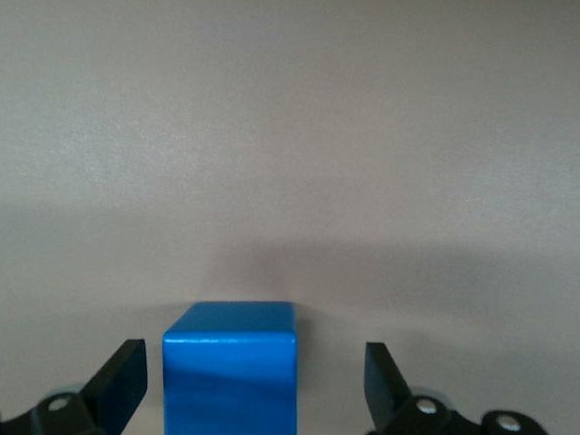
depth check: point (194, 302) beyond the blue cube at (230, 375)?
Yes.
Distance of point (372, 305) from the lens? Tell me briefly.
Maybe 7.3 in.
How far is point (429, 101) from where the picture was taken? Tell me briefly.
About 7.2 in from the camera.
